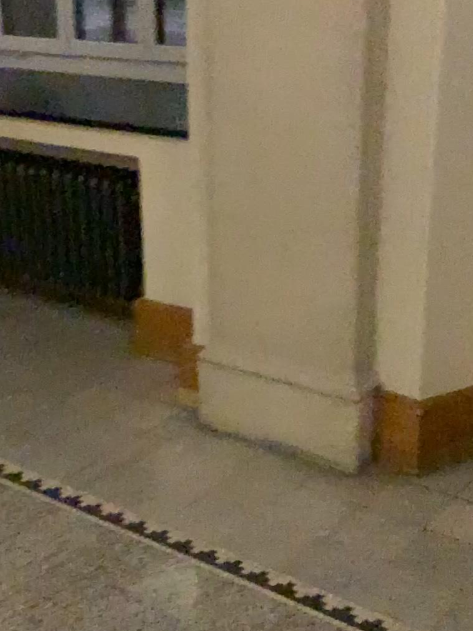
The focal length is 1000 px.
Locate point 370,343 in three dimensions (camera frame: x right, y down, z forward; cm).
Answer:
(40, 8, 297)

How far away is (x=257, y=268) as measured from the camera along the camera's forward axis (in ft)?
10.0

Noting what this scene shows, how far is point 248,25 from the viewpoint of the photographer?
9.35 feet

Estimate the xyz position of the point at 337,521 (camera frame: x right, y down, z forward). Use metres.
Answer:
(0.28, 0.57, 2.77)

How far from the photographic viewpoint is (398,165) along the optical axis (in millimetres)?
2786

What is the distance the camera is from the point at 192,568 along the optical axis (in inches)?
101

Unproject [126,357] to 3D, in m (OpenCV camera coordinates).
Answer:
(-0.43, 0.16, 3.87)

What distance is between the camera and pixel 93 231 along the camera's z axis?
13.4ft

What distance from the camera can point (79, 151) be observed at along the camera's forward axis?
393 cm

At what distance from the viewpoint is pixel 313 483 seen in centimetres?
297

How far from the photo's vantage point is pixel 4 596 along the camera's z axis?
2452 mm

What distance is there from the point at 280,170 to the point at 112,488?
1.06 metres

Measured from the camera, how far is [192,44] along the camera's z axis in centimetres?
308
